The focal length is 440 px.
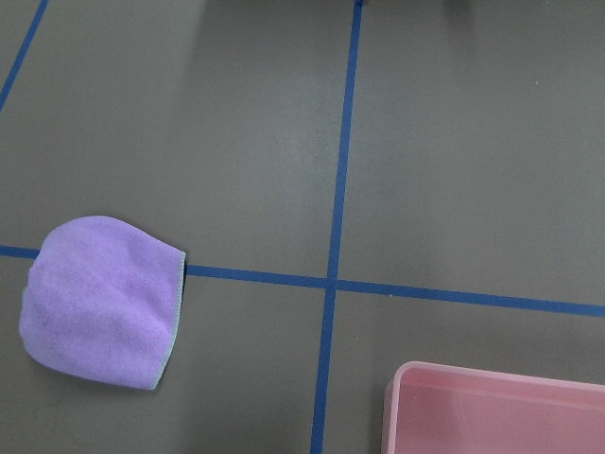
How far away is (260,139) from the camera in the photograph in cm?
47.9

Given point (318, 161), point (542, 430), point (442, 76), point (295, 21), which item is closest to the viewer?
point (542, 430)

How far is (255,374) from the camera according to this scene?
39.4 cm

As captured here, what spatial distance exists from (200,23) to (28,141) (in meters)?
0.243

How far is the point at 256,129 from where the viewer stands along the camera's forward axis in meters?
0.483

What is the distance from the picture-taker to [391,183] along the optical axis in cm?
45.6

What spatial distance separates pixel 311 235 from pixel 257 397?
0.523ft

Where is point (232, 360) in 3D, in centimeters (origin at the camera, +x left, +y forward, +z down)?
(6.5, 39.9, 12.3)

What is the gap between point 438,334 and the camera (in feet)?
1.317

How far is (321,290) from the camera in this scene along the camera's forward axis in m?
0.418

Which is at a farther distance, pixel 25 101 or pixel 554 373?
pixel 25 101

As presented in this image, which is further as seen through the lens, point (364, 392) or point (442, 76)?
point (442, 76)

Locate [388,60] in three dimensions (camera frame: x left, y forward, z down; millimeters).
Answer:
(-100, 512, -194)

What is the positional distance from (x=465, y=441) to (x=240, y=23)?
0.510 m

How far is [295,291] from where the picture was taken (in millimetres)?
419

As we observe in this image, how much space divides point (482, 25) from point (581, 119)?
0.162 m

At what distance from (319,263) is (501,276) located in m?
0.174

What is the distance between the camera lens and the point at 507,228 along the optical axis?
43.6 centimetres

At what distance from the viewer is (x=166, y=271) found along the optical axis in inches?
16.46

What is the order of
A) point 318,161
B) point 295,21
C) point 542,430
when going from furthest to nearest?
point 295,21 → point 318,161 → point 542,430

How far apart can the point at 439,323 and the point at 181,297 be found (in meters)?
0.244

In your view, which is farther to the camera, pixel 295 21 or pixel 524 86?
pixel 295 21

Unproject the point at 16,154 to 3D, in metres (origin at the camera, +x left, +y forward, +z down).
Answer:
(0.316, 0.479, -0.078)
